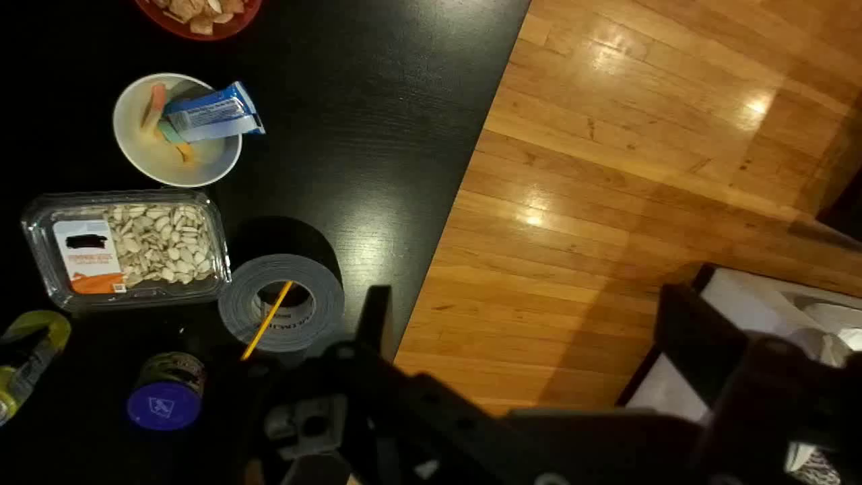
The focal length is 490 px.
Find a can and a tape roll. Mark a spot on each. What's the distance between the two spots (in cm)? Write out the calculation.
Can: at (163, 406), depth ≈ 65.1 cm
Tape roll: at (310, 315), depth ≈ 65.7 cm
Gap in the image plane ≈ 22.6 cm
Depth gap = 65.7 − 65.1 = 0.6 cm
Distance = √(gap in the image plane² + depth gap²) = √(22.6² + 0.6²) = 22.6 cm
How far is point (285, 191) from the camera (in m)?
0.604
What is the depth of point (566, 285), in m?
1.795
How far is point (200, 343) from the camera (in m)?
0.687
